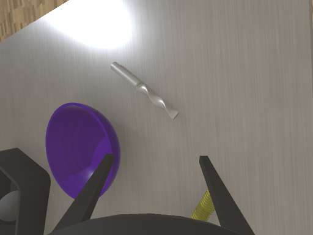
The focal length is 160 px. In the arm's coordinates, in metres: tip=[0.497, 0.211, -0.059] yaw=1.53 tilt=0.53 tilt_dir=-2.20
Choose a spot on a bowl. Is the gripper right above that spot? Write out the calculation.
Bowl: pixel (80, 146)
Going straight down, the gripper lands at: (173, 146)
Error right in the image ≈ -0.120 m
Error up in the image ≈ -0.015 m
Image right, in the arm's axes = (cos(yaw), sin(yaw)) = (cos(1.53), sin(1.53)) = (0.041, 0.999)
Image up, in the arm's axes = (-sin(yaw), cos(yaw)) = (-0.999, 0.041)
Move = error right × image right + error up × image up = -0.120 × (0.041, 0.999) + (-0.015) × (-0.999, 0.041) = (0.010, -0.120) m
New position = tip + move = (0.497, 0.211) + (0.010, -0.120) = (0.507, 0.091) m
Length of the move = √(0.010² + (-0.120)²) = 0.120 m
Lined up (within 0.02 m)? 0.120 ≥ 0.02, so no
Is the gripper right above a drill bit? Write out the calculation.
Drill bit: pixel (143, 88)
Going straight down, the gripper lands at: (173, 146)
Error right in the image ≈ -0.029 m
Error up in the image ≈ 0.053 m
Image right, in the arm's axes = (cos(yaw), sin(yaw)) = (cos(1.53), sin(1.53)) = (0.041, 0.999)
Image up, in the arm's axes = (-sin(yaw), cos(yaw)) = (-0.999, 0.041)
Move = error right × image right + error up × image up = -0.029 × (0.041, 0.999) + 0.053 × (-0.999, 0.041) = (-0.054, -0.027) m
New position = tip + move = (0.497, 0.211) + (-0.054, -0.027) = (0.443, 0.184) m
Length of the move = √((-0.054)² + (-0.027)²) = 0.060 m
Lined up (within 0.02 m)? 0.060 ≥ 0.02, so no
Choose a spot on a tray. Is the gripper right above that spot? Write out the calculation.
Tray: pixel (29, 192)
Going straight down, the gripper lands at: (173, 146)
Error right in the image ≈ -0.198 m
Error up in the image ≈ -0.085 m
Image right, in the arm's axes = (cos(yaw), sin(yaw)) = (cos(1.53), sin(1.53)) = (0.041, 0.999)
Image up, in the arm's axes = (-sin(yaw), cos(yaw)) = (-0.999, 0.041)
Move = error right × image right + error up × image up = -0.198 × (0.041, 0.999) + (-0.085) × (-0.999, 0.041) = (0.077, -0.201) m
New position = tip + move = (0.497, 0.211) + (0.077, -0.201) = (0.574, 0.010) m
Length of the move = √(0.077² + (-0.201)²) = 0.215 m
Lined up (within 0.02 m)? 0.215 ≥ 0.02, so no
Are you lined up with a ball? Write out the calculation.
Ball: pixel (9, 206)
Going straight down, the gripper lands at: (173, 146)
Error right in the image ≈ -0.237 m
Error up in the image ≈ -0.113 m
Image right, in the arm's axes = (cos(yaw), sin(yaw)) = (cos(1.53), sin(1.53)) = (0.041, 0.999)
Image up, in the arm's axes = (-sin(yaw), cos(yaw)) = (-0.999, 0.041)
Move = error right × image right + error up × image up = -0.237 × (0.041, 0.999) + (-0.113) × (-0.999, 0.041) = (0.103, -0.241) m
New position = tip + move = (0.497, 0.211) + (0.103, -0.241) = (0.600, -0.030) m
Length of the move = √(0.103² + (-0.241)²) = 0.262 m
Lined up (within 0.02 m)? 0.262 ≥ 0.02, so no
